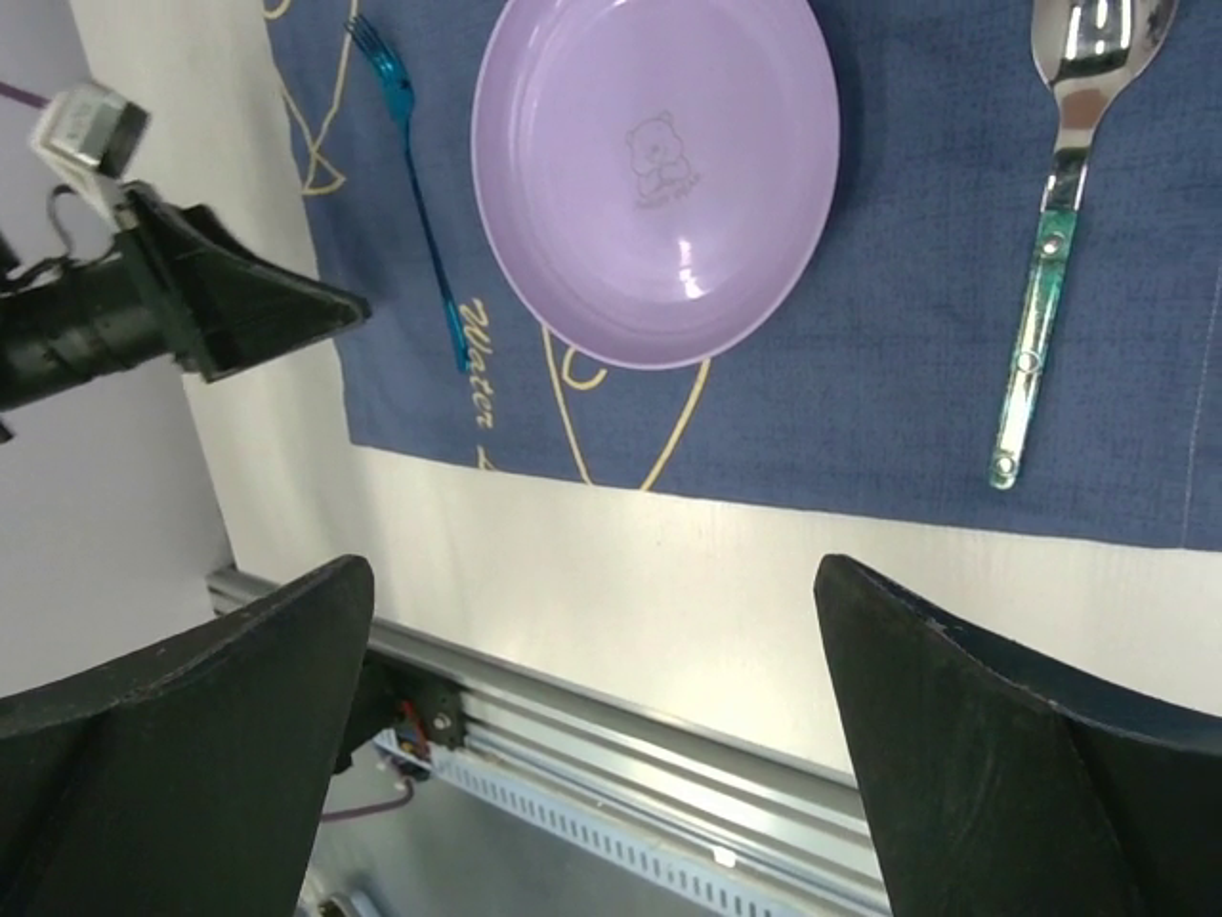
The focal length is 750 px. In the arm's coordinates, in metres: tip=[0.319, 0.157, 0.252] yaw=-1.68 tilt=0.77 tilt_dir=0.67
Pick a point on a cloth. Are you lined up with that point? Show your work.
Cloth: at (854, 405)
Going straight down, the gripper lands at: (897, 362)
Offset right in the picture ≈ -0.017 m
Offset up in the picture ≈ -0.024 m
Picture right, in the arm's axes = (cos(yaw), sin(yaw)) = (cos(-1.68), sin(-1.68)) = (-0.109, -0.994)
Picture up, in the arm's axes = (-sin(yaw), cos(yaw)) = (0.994, -0.109)
Move = offset right × picture right + offset up × picture up = -0.017 × (-0.109, -0.994) + (-0.024) × (0.994, -0.109) = (-0.022, 0.020) m
Target = tip + move = (0.319, 0.157) + (-0.022, 0.020) = (0.297, 0.177) m
Length of the move = √((-0.022)² + 0.020²) = 0.030 m
Lined up (within 0.02 m)? 0.030 ≥ 0.02, so no
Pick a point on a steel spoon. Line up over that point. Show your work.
Steel spoon: at (1093, 46)
Going straight down, the gripper lands at: (897, 362)
Offset right in the picture ≈ 0.052 m
Offset up in the picture ≈ 0.118 m
Picture right, in the arm's axes = (cos(yaw), sin(yaw)) = (cos(-1.68), sin(-1.68)) = (-0.109, -0.994)
Picture up, in the arm's axes = (-sin(yaw), cos(yaw)) = (0.994, -0.109)
Move = offset right × picture right + offset up × picture up = 0.052 × (-0.109, -0.994) + 0.118 × (0.994, -0.109) = (0.112, -0.065) m
Target = tip + move = (0.319, 0.157) + (0.112, -0.065) = (0.431, 0.092) m
Length of the move = √(0.112² + (-0.065)²) = 0.129 m
Lined up to begin with (within 0.02 m)? 0.129 ≥ 0.02, so no
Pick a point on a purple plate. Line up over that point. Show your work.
Purple plate: at (655, 138)
Going straight down, the gripper lands at: (897, 362)
Offset right in the picture ≈ -0.126 m
Offset up in the picture ≈ 0.094 m
Picture right, in the arm's axes = (cos(yaw), sin(yaw)) = (cos(-1.68), sin(-1.68)) = (-0.109, -0.994)
Picture up, in the arm's axes = (-sin(yaw), cos(yaw)) = (0.994, -0.109)
Move = offset right × picture right + offset up × picture up = -0.126 × (-0.109, -0.994) + 0.094 × (0.994, -0.109) = (0.107, 0.115) m
Target = tip + move = (0.319, 0.157) + (0.107, 0.115) = (0.426, 0.272) m
Length of the move = √(0.107² + 0.115²) = 0.157 m
Lined up to begin with (within 0.02 m)? 0.157 ≥ 0.02, so no
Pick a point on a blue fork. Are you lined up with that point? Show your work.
Blue fork: at (388, 65)
Going straight down, the gripper lands at: (897, 362)
Offset right in the picture ≈ -0.310 m
Offset up in the picture ≈ 0.138 m
Picture right, in the arm's axes = (cos(yaw), sin(yaw)) = (cos(-1.68), sin(-1.68)) = (-0.109, -0.994)
Picture up, in the arm's axes = (-sin(yaw), cos(yaw)) = (0.994, -0.109)
Move = offset right × picture right + offset up × picture up = -0.310 × (-0.109, -0.994) + 0.138 × (0.994, -0.109) = (0.171, 0.293) m
Target = tip + move = (0.319, 0.157) + (0.171, 0.293) = (0.490, 0.450) m
Length of the move = √(0.171² + 0.293²) = 0.339 m
Lined up (within 0.02 m)? 0.339 ≥ 0.02, so no
